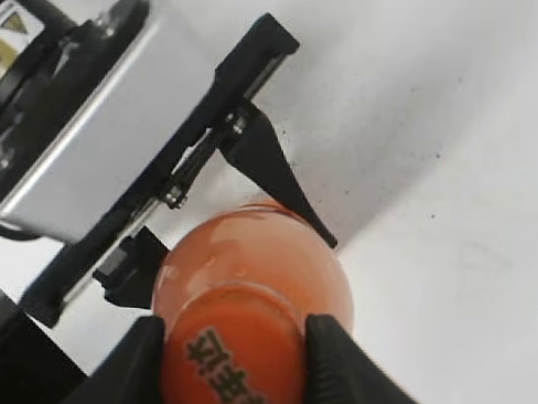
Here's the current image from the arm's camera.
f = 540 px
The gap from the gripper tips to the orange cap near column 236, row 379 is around 2 cm.
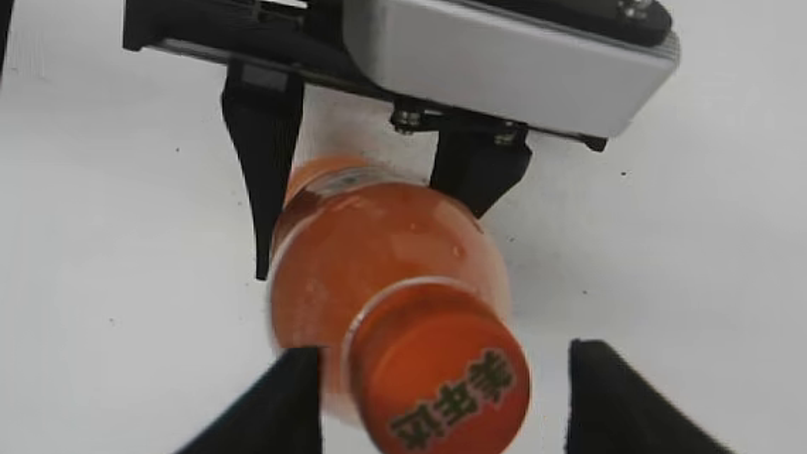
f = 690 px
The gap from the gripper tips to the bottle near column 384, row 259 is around 3 cm.
